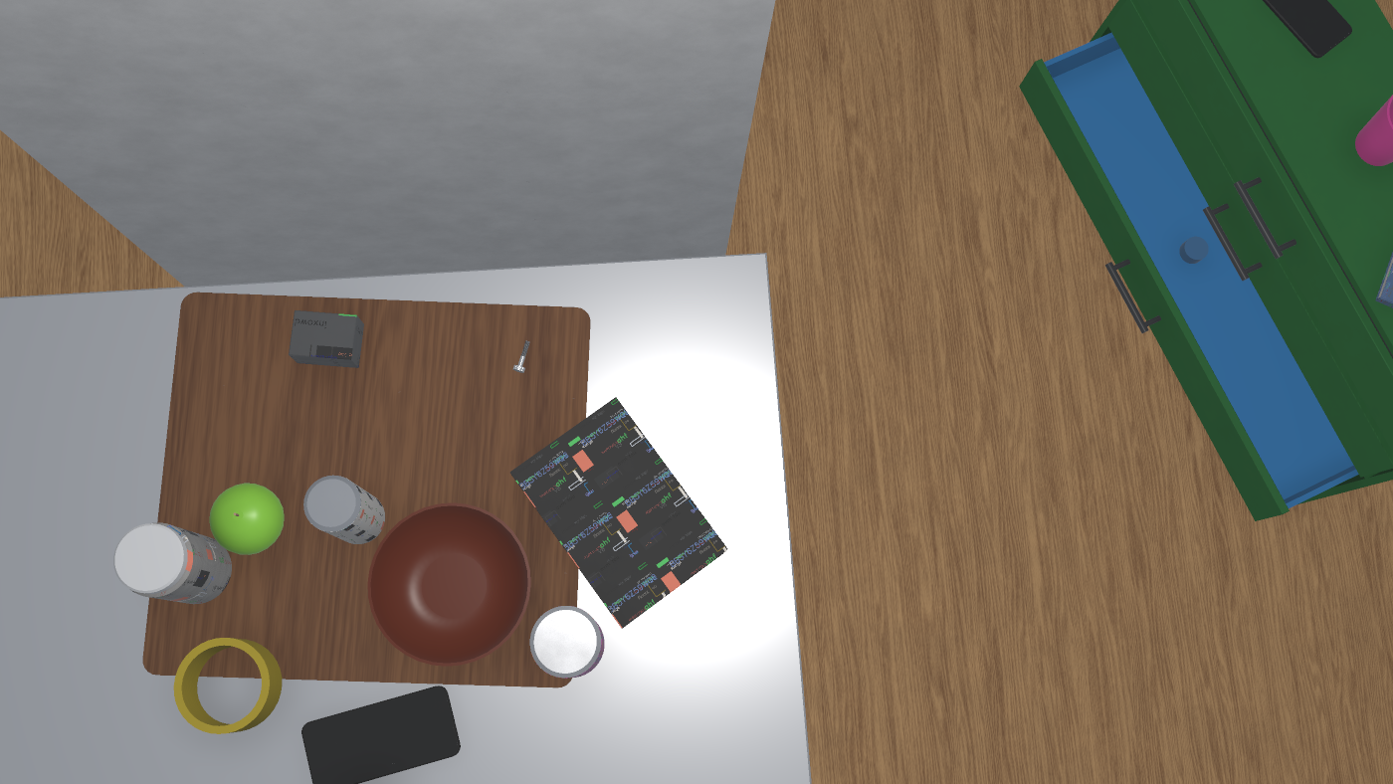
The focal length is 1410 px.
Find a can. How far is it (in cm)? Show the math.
Position in the image: (566, 642)
Opposite edges: (530, 641), (604, 641)
Size in pixels = 604 - 530 = 74 px
True size ~ 6.8 cm
Distance from the camera = focal length * true size / size in pixels = 1410 * 6.8 / 74 = 129.6 cm
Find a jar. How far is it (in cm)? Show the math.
Position in the image: (171, 563)
Opposite edges: (166, 599), (178, 527)
Size in pixels = sqrt((178 - 166)**2 + (599 - 527)**2) = 73 px
True size ~ 6.7 cm
Distance from the camera = focal length * true size / size in pixels = 1410 * 6.7 / 73 = 129.4 cm
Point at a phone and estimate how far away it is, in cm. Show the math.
Position in the image: (381, 738)
Opposite edges: (308, 759), (453, 718)
Size in pixels = sqrt((453 - 308)**2 + (759 - 718)**2) = 151 px
True size ~ 14.6 cm
Distance from the camera = focal length * true size / size in pixels = 1410 * 14.6 / 151 = 136.3 cm
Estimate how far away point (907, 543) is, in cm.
230.7
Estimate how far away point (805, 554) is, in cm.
229.7
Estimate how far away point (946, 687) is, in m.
2.263
